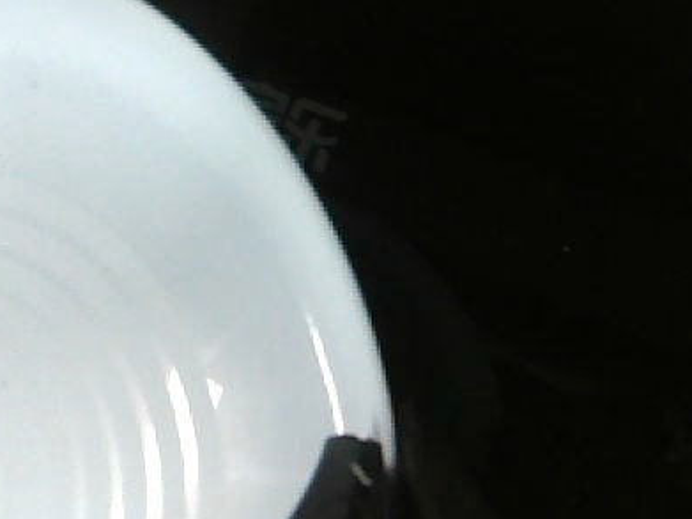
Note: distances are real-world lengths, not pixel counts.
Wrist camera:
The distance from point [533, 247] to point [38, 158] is 98 mm.
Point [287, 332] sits 127 mm from the camera.
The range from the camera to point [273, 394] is 128 mm.
